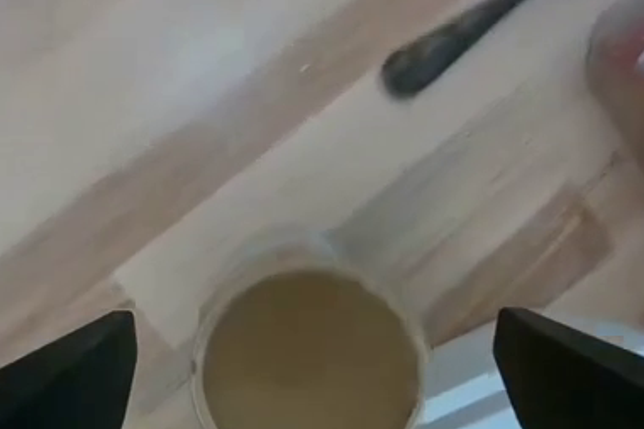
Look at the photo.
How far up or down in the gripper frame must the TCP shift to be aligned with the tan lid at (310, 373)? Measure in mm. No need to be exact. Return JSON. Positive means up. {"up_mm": -24}
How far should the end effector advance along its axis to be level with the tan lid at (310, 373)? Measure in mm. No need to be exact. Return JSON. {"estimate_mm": 22}
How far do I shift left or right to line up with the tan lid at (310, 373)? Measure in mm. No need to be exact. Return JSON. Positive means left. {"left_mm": 1}
